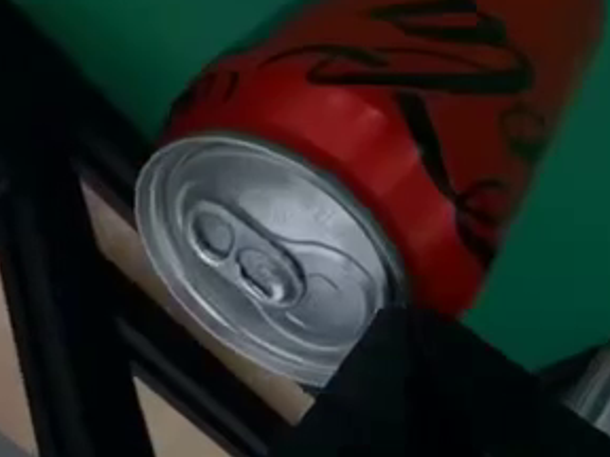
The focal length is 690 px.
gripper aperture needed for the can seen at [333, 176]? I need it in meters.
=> 0.054
